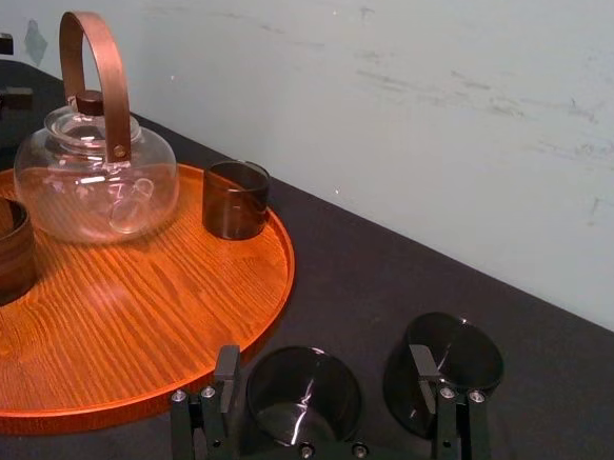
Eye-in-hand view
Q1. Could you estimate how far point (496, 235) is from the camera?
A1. The distance between the lens and point (496, 235) is 44.4 centimeters.

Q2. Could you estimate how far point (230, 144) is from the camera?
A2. The distance between the lens and point (230, 144) is 59.4 centimeters.

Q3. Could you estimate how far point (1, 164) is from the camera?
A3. The distance between the lens and point (1, 164) is 47.2 centimeters.

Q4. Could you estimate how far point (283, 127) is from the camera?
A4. The distance between the lens and point (283, 127) is 53.4 centimeters.

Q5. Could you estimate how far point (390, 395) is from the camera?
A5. The distance between the lens and point (390, 395) is 28.9 centimeters.

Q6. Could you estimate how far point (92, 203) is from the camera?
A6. The distance between the lens and point (92, 203) is 34.5 centimeters.

